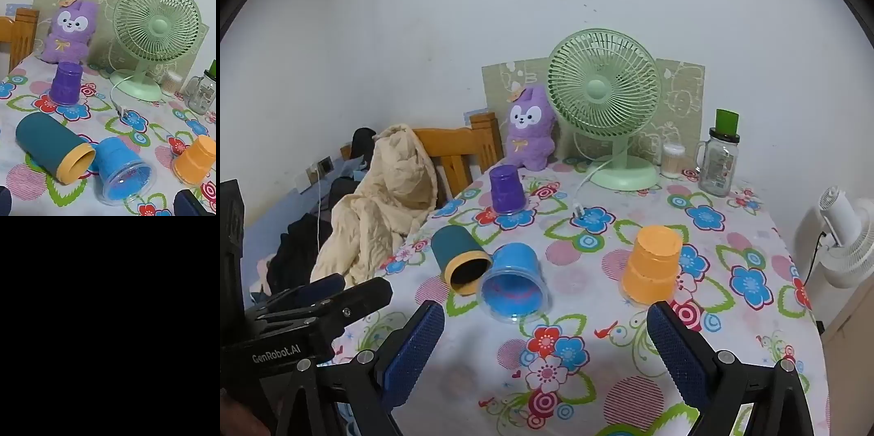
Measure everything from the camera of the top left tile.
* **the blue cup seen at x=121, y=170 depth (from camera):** 24 centimetres
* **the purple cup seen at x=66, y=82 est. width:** 6 centimetres
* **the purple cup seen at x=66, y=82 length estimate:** 9 centimetres
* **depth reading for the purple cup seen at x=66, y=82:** 39 centimetres
